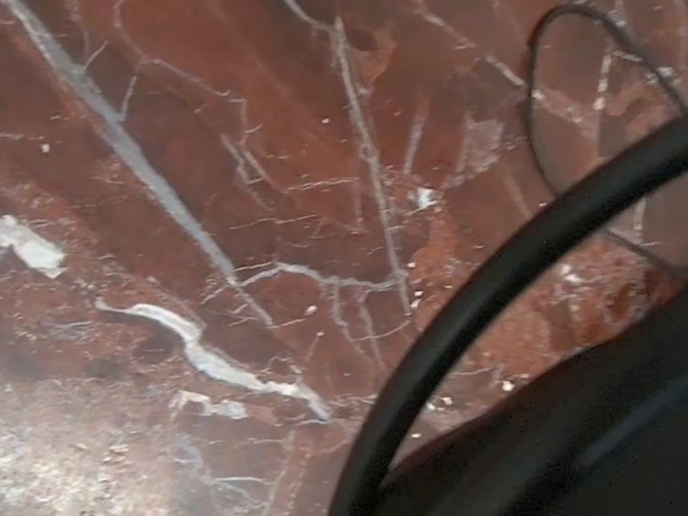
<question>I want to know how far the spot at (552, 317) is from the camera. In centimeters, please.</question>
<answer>about 37.1 cm</answer>
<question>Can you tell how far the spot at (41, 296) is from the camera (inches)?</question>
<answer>about 9.8 in</answer>
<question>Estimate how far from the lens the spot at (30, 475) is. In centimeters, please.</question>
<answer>about 26.1 cm</answer>
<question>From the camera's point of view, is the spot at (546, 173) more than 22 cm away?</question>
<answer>yes</answer>
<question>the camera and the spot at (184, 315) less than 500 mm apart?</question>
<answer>yes</answer>
